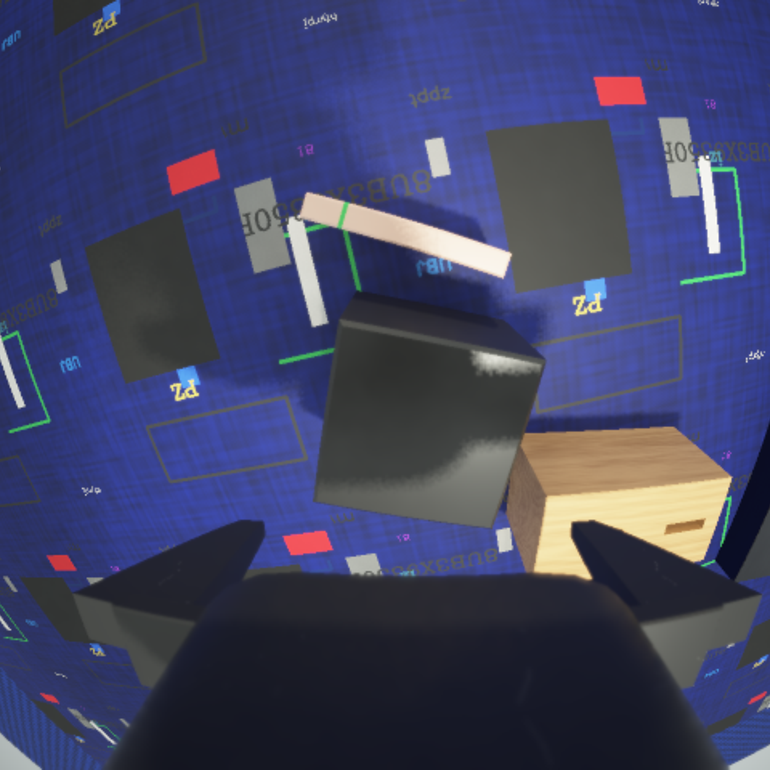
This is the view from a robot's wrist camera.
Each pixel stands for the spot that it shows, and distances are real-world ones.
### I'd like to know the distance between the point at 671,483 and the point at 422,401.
roughly 11 centimetres

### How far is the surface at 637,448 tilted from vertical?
roughly 0 degrees

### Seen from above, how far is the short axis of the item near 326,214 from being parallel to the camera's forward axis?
roughly 16 degrees

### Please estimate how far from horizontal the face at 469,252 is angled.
roughly 0 degrees

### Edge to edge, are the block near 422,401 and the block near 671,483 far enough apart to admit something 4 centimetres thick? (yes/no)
no

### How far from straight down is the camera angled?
roughly 19 degrees

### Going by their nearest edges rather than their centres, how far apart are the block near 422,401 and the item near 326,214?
roughly 2 centimetres

